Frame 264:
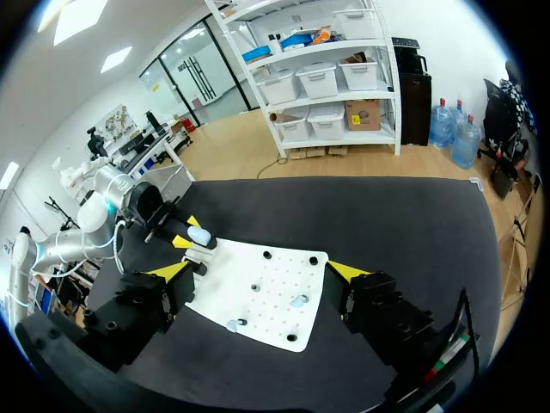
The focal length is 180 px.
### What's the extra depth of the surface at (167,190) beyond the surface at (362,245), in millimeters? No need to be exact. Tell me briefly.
Estimated 251 mm.

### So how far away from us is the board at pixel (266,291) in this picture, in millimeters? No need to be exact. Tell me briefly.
Close to 256 mm.

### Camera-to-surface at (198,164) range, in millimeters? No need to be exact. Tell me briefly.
2647 mm from the camera.

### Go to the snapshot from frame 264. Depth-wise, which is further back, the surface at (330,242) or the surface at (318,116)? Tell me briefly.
the surface at (318,116)

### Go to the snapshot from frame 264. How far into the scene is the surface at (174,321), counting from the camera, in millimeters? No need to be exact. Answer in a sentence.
The depth is 270 mm.

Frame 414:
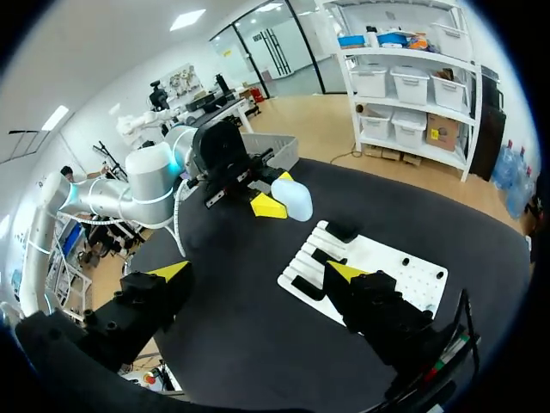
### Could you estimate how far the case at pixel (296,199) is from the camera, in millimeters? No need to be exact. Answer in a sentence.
It's 189 mm away.

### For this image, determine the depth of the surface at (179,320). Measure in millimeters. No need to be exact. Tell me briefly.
Around 321 mm.

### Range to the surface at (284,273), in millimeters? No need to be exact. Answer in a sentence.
I'd say 319 mm.

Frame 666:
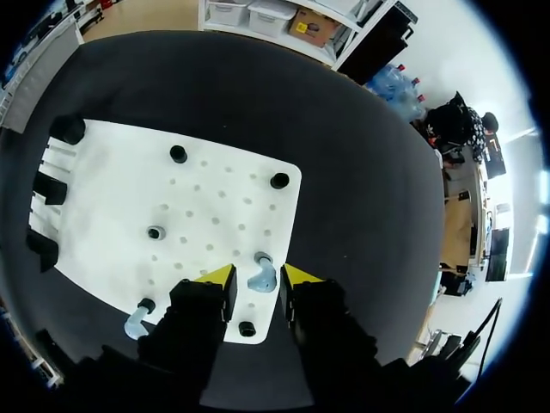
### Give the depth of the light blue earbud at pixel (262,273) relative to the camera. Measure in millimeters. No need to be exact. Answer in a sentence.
That's 98 mm.

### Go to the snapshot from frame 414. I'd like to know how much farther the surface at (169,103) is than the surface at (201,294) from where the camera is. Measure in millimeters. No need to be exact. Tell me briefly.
2892 mm.

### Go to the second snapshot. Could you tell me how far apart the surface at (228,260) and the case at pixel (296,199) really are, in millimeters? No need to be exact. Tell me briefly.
Approximately 274 mm.

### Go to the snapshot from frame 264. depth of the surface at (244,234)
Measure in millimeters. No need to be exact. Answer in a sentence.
The surface at (244,234) sits about 362 mm away.

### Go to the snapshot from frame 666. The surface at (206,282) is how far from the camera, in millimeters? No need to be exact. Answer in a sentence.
That's 83 mm.

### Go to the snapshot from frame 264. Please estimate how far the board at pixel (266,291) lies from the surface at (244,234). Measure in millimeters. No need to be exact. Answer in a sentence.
They're about 136 mm apart.

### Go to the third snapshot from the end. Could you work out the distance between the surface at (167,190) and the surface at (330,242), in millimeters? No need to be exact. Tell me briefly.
Approximately 475 mm.

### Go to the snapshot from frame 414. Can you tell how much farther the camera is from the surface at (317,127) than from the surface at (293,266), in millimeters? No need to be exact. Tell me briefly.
Roughly 1893 mm farther from the camera.

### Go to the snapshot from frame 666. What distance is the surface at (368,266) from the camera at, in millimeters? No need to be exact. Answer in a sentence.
It's roughly 165 mm from the lens.

